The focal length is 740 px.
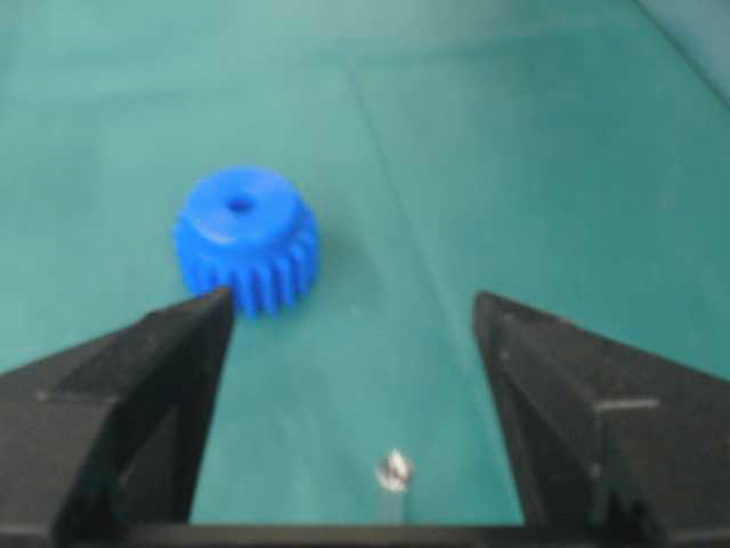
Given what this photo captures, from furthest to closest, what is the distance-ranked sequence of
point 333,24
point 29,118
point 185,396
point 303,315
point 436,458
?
1. point 333,24
2. point 29,118
3. point 303,315
4. point 436,458
5. point 185,396

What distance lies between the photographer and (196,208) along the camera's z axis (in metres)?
0.33

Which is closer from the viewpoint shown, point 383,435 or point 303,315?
point 383,435

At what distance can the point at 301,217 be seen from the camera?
1.113 feet

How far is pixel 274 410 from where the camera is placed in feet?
1.02

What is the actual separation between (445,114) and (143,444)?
1.210 ft

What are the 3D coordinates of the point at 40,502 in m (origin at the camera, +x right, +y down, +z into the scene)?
(-0.034, 0.023, 0.078)

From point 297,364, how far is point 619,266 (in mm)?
166

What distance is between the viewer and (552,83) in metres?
0.47

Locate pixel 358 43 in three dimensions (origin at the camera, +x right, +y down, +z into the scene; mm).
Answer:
(-1, -160, 494)

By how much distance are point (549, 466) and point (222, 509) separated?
18.6 cm

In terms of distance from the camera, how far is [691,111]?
1.468 ft

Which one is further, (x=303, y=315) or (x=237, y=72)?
(x=237, y=72)

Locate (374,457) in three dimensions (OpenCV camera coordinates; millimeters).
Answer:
(6, 69, 296)

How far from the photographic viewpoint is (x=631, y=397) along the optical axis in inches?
3.92

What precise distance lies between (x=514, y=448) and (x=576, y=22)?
44.7 centimetres

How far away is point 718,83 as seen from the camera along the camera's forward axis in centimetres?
45.5

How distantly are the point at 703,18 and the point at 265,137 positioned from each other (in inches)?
11.14

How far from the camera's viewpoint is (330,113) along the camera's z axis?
0.44 meters

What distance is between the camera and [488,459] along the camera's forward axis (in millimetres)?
296

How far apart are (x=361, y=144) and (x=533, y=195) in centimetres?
10.2

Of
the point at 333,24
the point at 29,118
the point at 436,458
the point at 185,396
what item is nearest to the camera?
the point at 185,396

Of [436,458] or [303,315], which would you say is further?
[303,315]
